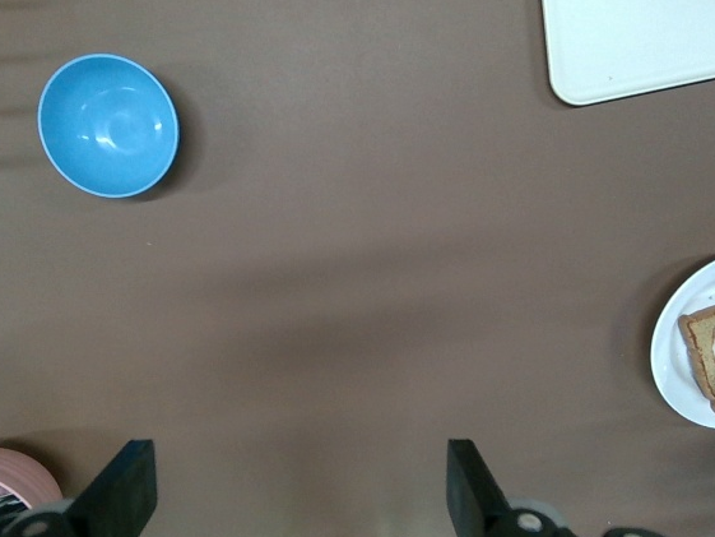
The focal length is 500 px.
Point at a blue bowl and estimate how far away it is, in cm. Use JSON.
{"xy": [107, 117], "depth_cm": 51.4}
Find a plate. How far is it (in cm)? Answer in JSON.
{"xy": [714, 286], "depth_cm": 56.5}
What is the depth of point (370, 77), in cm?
51.9
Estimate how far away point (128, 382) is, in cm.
59.2
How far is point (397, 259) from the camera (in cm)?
56.2
